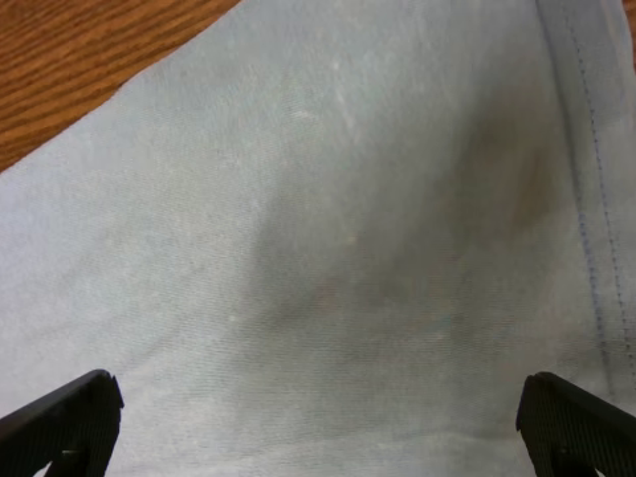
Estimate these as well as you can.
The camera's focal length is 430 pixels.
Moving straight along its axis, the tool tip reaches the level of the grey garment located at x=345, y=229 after 6.2 centimetres.
